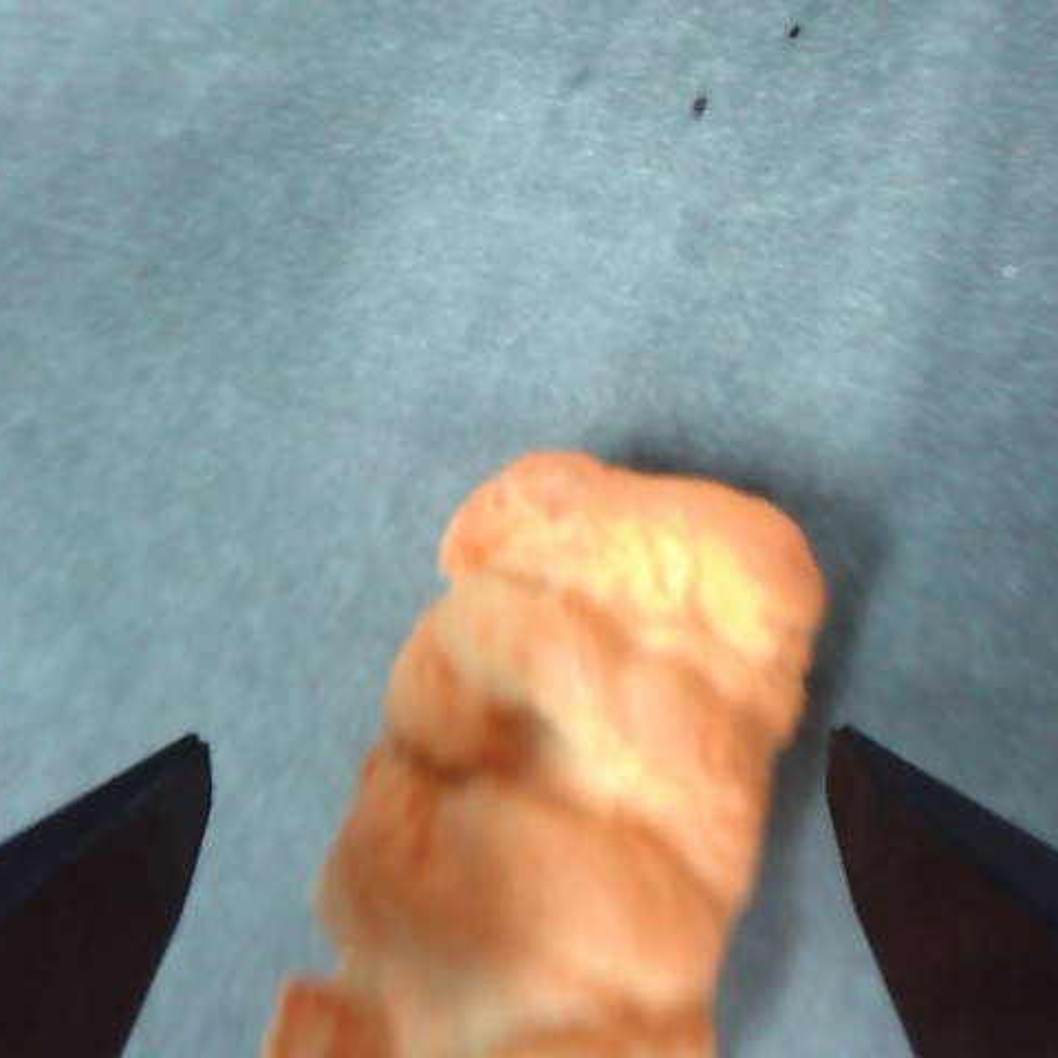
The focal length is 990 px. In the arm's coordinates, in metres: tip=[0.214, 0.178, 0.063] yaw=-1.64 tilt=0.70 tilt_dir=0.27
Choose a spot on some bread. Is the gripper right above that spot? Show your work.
Bread: pixel (587, 750)
Going straight down, the gripper lands at: (538, 766)
Error right in the image ~ 0.006 m
Error up in the image ~ 0.002 m
Image right, in the arm's axes = (cos(yaw), sin(yaw)) = (cos(-1.64), sin(-1.64)) = (-0.069, -0.998)
Image up, in the arm's axes = (-sin(yaw), cos(yaw)) = (0.998, -0.069)
Move = error right * image right + error up * image up = 0.006 * (-0.069, -0.998) + 0.002 * (0.998, -0.069) = (0.002, -0.006) m
Target = tip + move = (0.214, 0.178) + (0.002, -0.006) = (0.216, 0.172) m
Distance to move = sqrt(0.002**2 + (-0.006)**2) = 0.006 m
Lined up (within 0.02 m)? 0.006 < 0.02, so yes
